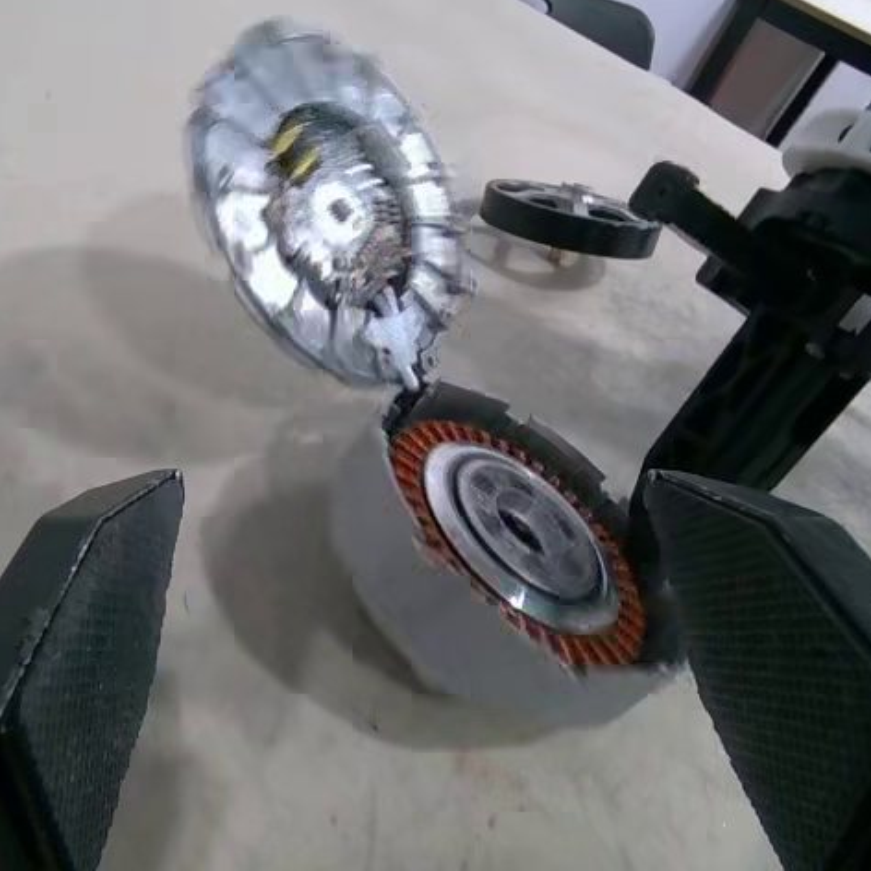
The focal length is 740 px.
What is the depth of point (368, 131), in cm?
16.0
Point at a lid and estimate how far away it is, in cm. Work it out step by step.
Pixel: (342, 298)
Edge pixels: (250, 30), (413, 388)
Size in pixels = sqrt((413 - 250)**2 + (388 - 30)**2) = 393 px
Physical size ~ 8.1 cm
Depth = focal length * physical size / size in pixels = 740 * 8.1 / 393 = 15.3 cm
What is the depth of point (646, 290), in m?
0.304
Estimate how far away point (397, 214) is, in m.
0.170
